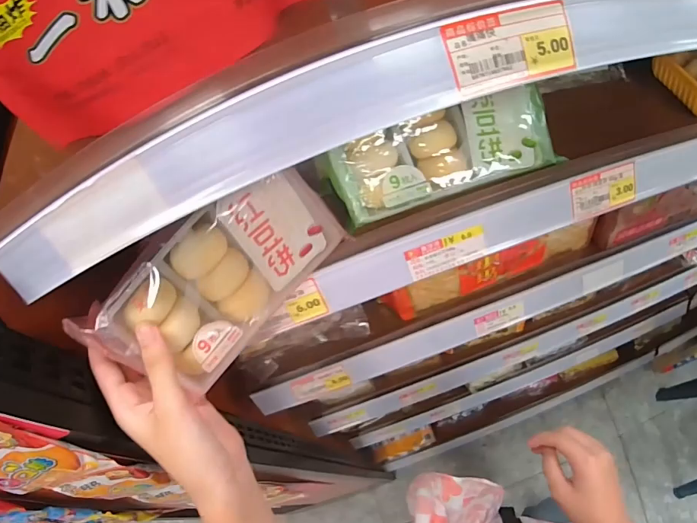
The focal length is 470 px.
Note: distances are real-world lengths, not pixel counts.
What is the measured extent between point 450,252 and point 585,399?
1259 mm

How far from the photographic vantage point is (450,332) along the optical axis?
20.71 inches

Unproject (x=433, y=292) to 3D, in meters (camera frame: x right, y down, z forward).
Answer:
(0.093, 0.033, 0.508)

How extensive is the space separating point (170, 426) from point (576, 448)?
36.0 centimetres

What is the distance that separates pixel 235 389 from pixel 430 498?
291 millimetres

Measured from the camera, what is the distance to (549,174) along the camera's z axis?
332 mm

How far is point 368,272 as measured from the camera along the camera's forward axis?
35.5cm

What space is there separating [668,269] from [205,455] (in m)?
0.768

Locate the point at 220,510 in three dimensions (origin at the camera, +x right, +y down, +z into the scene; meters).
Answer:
(-0.080, 0.154, 0.254)

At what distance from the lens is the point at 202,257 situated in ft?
0.922

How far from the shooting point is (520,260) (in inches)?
19.26

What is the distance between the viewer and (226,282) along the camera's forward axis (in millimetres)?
294

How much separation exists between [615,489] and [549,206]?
287mm

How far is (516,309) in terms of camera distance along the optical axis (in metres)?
0.520

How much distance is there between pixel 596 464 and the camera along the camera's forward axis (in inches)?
14.48

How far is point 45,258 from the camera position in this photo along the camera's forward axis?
21.7 centimetres

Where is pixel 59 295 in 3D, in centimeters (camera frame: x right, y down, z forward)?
(-17.3, 1.4, 24.1)

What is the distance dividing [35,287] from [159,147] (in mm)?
115
